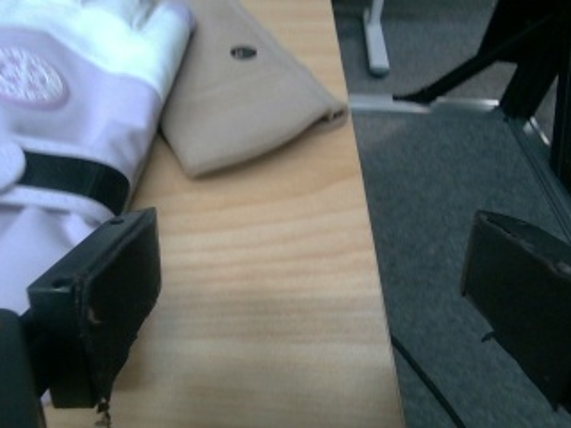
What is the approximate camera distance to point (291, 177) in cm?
17.2

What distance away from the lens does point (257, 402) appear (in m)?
0.110

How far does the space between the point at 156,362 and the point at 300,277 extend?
2.16 inches

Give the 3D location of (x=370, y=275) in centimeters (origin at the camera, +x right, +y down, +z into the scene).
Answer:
(3.0, 2.2, 14.1)

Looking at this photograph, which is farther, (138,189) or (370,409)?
(138,189)

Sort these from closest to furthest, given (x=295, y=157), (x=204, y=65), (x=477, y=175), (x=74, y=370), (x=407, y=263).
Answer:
(x=74, y=370) < (x=295, y=157) < (x=204, y=65) < (x=407, y=263) < (x=477, y=175)

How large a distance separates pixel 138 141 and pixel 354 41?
1.395m

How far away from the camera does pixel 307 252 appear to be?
0.146 meters

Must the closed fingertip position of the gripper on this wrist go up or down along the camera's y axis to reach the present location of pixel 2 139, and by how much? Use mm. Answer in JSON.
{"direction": "up", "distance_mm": 32}

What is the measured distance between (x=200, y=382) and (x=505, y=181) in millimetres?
1052

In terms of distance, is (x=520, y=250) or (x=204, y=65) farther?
(x=204, y=65)

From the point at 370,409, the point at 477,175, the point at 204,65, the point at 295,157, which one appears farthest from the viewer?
the point at 477,175

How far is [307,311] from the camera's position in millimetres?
130

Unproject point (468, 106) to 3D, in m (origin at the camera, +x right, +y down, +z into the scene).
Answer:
(0.541, -0.320, 1.163)

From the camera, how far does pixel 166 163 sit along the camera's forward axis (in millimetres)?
176

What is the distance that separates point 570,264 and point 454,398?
686mm

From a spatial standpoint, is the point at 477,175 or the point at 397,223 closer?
the point at 397,223

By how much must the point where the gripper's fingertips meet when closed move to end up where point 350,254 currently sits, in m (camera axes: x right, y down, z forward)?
(0.019, 0.009, 0.034)

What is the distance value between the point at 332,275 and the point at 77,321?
94 millimetres

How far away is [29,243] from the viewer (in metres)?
0.114

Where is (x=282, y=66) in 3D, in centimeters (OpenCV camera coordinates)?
(-0.2, -8.0, 21.0)

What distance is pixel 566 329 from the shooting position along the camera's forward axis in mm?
65

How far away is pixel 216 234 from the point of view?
0.150m

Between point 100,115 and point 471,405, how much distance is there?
70.8 centimetres

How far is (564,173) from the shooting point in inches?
35.61

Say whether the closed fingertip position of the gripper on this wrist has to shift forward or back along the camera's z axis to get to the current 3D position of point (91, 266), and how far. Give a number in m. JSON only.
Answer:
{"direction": "back", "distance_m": 0.048}

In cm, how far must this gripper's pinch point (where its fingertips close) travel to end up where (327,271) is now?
3.3
